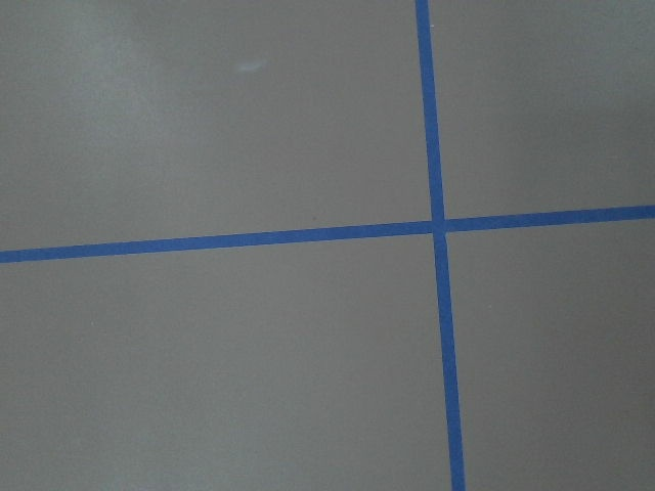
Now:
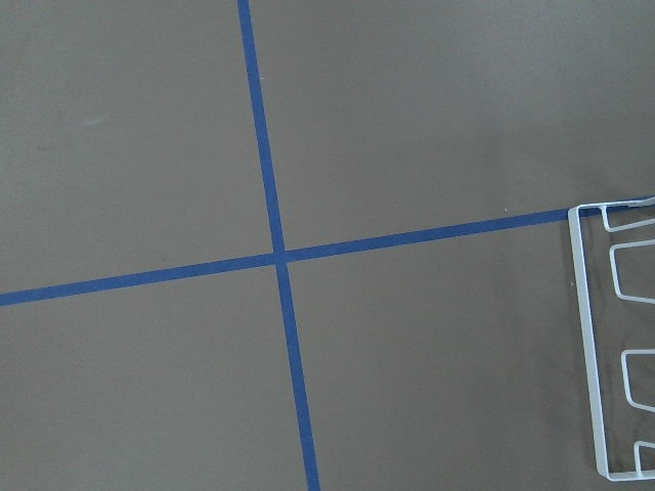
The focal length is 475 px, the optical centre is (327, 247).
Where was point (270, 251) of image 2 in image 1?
[428, 218]
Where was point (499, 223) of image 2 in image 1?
out of view
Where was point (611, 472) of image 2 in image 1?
out of view
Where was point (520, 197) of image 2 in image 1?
out of view
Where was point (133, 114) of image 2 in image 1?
[291, 60]
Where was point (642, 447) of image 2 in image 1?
out of view
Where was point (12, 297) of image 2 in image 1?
[160, 244]
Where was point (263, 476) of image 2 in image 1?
[403, 456]
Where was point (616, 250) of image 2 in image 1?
out of view
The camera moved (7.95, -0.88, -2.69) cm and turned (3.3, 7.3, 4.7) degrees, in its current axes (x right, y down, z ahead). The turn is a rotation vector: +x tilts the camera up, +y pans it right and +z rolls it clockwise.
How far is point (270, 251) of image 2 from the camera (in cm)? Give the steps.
In image 1: (428, 218)
Lens distortion: small
Corrected for the turn = (428, 218) rotated by (-3.3, -7.3, -4.7) degrees = (364, 240)
Disparity in x = 364 − 270 = 94 px
Pixels from centre = 364 − 327 = 37 px
Depth = (focal length × move right − pixels from centre × move ahead) ÷ disparity = (475 × 7.95 − 37 × (-2.69)) ÷ 94 = (3776.25 − (-99.53)) ÷ 94 = 3875.78 ÷ 94 = 41.2 cm
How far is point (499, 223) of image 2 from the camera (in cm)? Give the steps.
In image 1: out of view, so can't triangulate
Depth ≈ 41.8 cm
